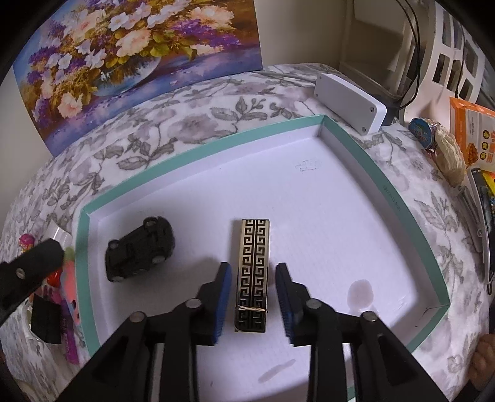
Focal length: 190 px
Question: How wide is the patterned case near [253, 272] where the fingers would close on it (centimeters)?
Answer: 2.0 cm

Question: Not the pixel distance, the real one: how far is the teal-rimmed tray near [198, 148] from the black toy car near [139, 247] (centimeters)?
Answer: 9.9 cm

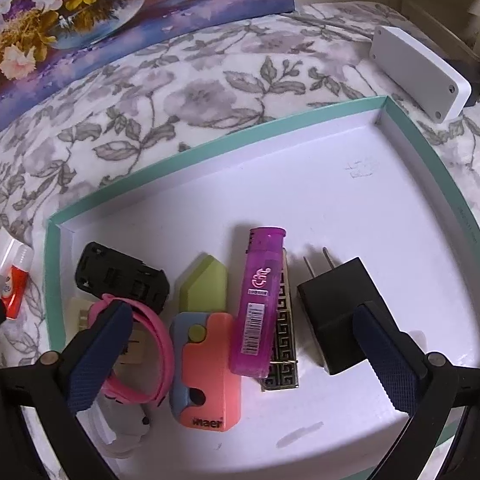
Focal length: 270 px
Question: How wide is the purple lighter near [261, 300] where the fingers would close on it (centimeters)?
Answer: 1.9 cm

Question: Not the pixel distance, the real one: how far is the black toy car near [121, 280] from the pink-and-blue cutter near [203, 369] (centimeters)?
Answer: 7.1 cm

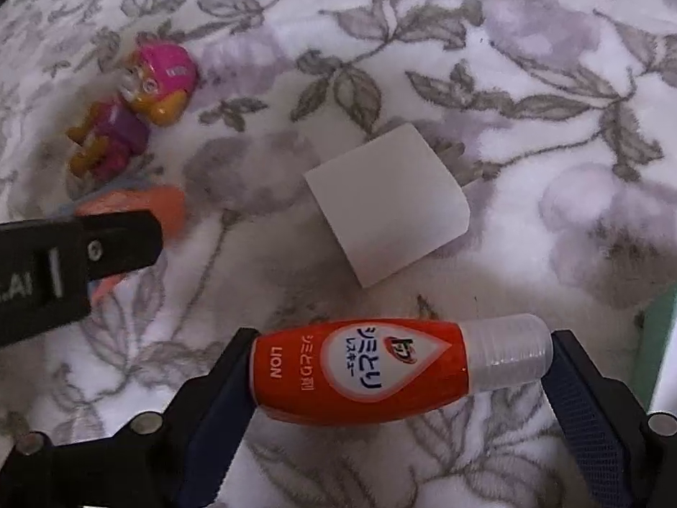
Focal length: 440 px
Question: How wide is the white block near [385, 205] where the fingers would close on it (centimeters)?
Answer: 4.1 cm

